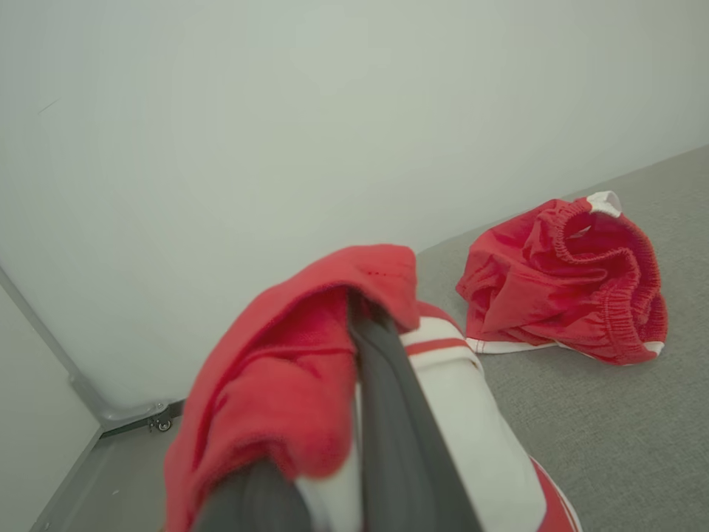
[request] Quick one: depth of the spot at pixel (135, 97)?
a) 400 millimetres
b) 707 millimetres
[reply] b
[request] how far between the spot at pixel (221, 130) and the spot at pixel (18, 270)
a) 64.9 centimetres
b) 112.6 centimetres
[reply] a
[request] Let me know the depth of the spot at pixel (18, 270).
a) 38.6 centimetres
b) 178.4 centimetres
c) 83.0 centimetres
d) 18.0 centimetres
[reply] c
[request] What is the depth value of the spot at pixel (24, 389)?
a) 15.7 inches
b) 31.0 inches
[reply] b
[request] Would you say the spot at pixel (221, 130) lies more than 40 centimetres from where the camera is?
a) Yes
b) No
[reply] a
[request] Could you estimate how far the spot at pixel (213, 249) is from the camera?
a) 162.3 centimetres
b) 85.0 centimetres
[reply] b
